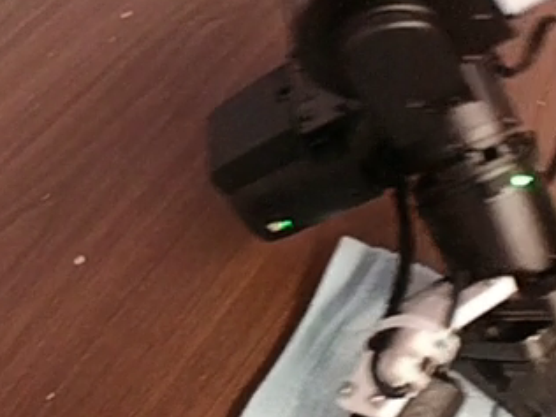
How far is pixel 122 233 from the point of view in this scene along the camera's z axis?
33.2 cm

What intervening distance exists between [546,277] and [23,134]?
0.331 metres

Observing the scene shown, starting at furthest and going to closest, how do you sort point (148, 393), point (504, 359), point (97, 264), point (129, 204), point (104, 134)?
point (104, 134) > point (129, 204) > point (97, 264) > point (148, 393) > point (504, 359)

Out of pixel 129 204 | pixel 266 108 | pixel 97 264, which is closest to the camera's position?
pixel 266 108

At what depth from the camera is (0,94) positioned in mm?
400

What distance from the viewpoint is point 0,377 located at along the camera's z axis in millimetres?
279

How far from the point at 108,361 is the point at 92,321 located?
25 millimetres

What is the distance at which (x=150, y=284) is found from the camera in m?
0.313

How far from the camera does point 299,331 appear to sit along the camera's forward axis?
289 millimetres

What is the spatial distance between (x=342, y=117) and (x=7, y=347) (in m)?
0.211

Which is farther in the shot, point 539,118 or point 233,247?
point 539,118

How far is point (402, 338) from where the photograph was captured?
0.209 metres

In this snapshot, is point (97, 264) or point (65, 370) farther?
point (97, 264)

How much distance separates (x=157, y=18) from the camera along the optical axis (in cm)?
44.9

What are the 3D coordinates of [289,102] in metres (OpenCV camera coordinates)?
(0.004, -0.042, 0.235)

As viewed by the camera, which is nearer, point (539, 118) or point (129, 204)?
point (129, 204)

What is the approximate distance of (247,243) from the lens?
0.329 m

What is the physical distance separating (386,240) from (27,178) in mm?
225

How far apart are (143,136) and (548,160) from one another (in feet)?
0.886

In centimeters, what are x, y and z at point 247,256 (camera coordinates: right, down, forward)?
(-1.7, 2.6, 32.4)

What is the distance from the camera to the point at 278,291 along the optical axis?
12.28 inches

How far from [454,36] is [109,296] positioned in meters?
0.222

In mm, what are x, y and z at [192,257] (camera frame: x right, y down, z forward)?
(-47, 27, 324)
